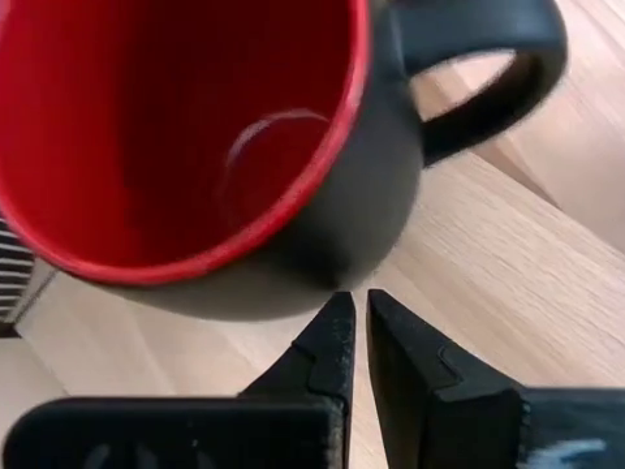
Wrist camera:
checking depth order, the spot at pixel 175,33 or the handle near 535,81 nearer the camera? The handle near 535,81
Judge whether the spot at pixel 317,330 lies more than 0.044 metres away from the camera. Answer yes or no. Yes
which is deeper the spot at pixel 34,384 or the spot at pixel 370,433 The spot at pixel 34,384
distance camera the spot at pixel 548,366 0.151 metres
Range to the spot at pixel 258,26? 0.118 metres
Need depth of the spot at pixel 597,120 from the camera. 0.203 metres
